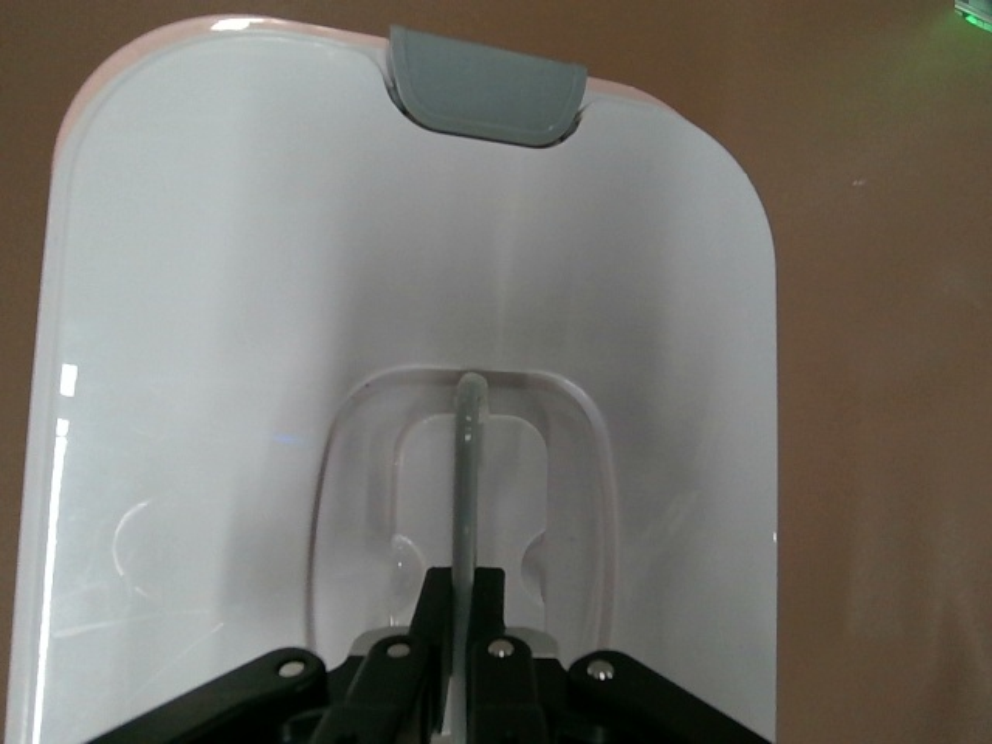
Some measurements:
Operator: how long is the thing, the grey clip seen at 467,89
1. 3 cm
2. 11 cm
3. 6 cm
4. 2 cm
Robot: 3
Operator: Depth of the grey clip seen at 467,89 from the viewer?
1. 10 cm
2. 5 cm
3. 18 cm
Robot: 3
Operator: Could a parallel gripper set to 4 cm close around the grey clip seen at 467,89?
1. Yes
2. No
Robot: 1
